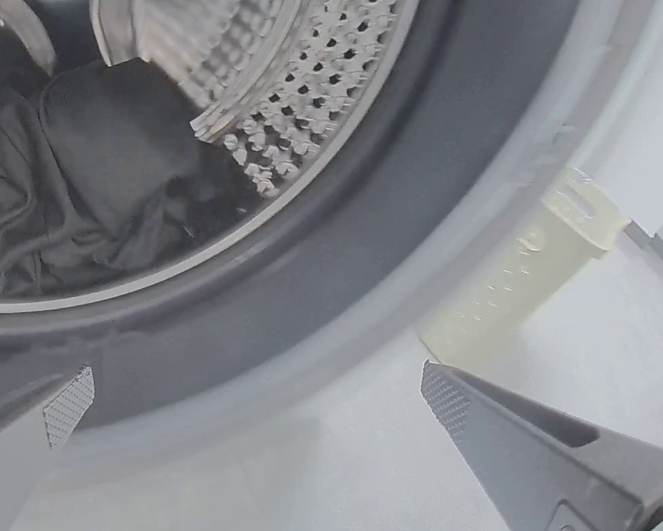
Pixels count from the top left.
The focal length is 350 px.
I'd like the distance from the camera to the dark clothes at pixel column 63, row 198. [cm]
Depth: 14.8cm.
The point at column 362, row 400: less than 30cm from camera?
Nope
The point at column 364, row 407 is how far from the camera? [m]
That's 0.543m.
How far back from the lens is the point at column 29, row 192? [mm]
It's 138mm away.
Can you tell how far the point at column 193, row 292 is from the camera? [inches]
About 6.6in.
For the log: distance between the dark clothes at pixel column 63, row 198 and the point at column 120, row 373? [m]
About 0.097m.
